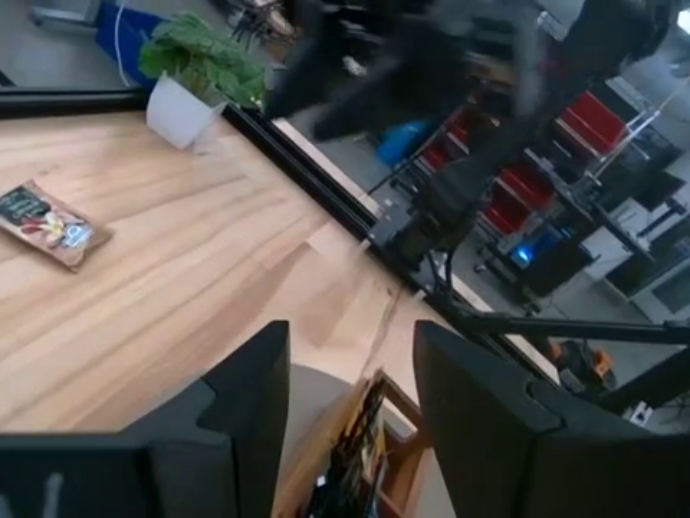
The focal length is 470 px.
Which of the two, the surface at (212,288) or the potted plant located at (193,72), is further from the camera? the potted plant located at (193,72)
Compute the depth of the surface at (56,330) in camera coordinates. 28.2 centimeters
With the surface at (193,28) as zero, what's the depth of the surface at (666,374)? 16.9 centimeters
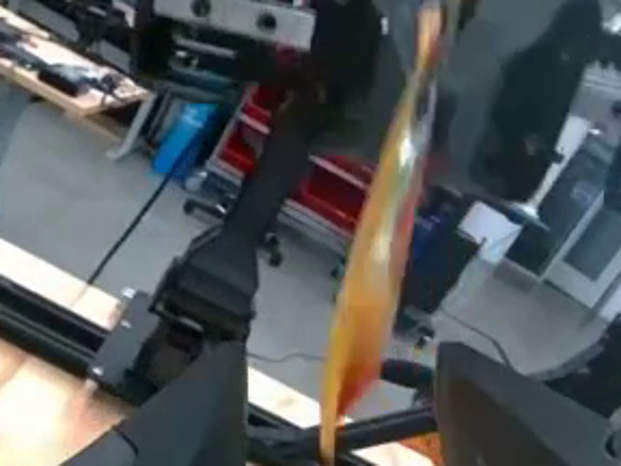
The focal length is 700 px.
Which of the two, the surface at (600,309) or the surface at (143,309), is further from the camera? the surface at (600,309)
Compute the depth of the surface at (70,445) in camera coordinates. 54.7 centimeters
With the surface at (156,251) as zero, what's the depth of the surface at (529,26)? -314.3 centimeters
